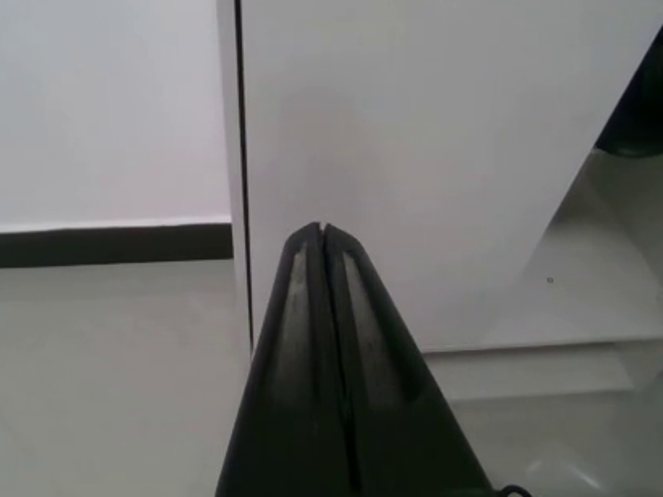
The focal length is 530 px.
farther object (the spot at (475,57) | the tiled floor @ (5,404)) - The tiled floor @ (5,404)
true distance the spot at (268,204) to the tiled floor @ (5,404) - 512 millimeters
the spot at (37,336) camera distance - 710 millimeters
